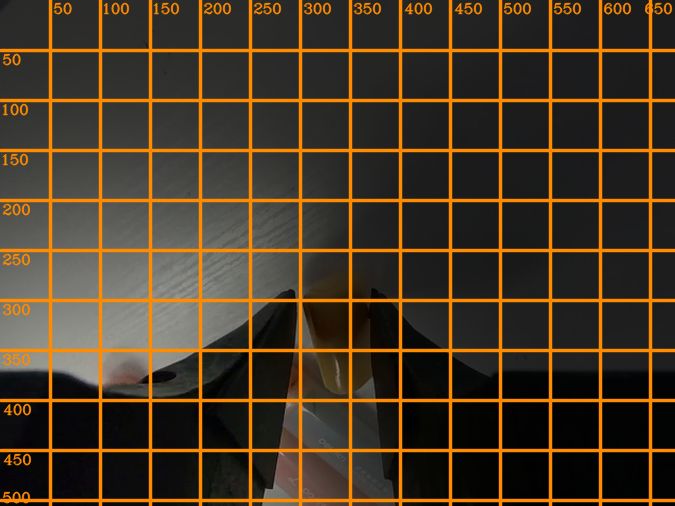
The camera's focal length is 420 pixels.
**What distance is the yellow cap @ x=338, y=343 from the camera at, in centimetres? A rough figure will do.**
14 cm

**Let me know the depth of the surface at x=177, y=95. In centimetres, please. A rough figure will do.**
14 cm

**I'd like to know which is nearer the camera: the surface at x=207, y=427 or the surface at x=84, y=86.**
the surface at x=207, y=427

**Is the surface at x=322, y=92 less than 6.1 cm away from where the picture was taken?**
no

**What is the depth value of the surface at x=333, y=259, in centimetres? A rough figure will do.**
15 cm

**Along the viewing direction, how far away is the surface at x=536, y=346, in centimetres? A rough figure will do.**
15 cm

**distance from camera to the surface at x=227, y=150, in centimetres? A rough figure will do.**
15 cm

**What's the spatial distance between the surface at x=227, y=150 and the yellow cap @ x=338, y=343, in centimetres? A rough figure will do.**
8 cm

